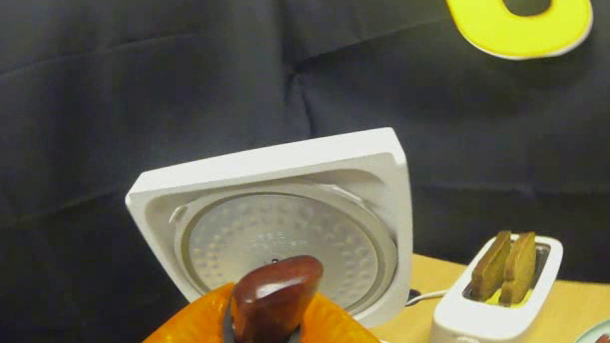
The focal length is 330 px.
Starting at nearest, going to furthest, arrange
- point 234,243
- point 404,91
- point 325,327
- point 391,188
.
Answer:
point 325,327, point 391,188, point 234,243, point 404,91

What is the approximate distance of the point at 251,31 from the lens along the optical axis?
2.639 ft

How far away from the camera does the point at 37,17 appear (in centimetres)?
50.4

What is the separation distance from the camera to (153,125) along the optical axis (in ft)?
2.64

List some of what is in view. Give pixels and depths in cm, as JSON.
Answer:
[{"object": "white toaster", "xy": [492, 317], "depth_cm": 26.6}, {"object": "raised lid", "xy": [296, 222], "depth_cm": 24.2}, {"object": "spoon", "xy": [271, 302], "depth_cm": 9.2}]

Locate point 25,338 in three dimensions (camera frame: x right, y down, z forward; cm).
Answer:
(-80.5, 61.7, 55.8)

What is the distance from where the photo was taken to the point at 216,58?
892mm

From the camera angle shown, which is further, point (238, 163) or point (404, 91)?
point (404, 91)

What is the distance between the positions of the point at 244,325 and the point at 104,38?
2.900 ft

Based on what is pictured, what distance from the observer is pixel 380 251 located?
9.38 inches

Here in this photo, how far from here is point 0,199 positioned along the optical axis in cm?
52.4

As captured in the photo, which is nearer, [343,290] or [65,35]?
[343,290]

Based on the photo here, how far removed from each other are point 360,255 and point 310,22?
708mm

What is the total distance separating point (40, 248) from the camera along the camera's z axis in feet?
2.03

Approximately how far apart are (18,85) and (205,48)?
0.56 m

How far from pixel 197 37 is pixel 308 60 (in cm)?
35.2

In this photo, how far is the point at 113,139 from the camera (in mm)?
735

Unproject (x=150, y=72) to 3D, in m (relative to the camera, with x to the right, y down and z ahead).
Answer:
(-0.422, -0.308, 0.771)
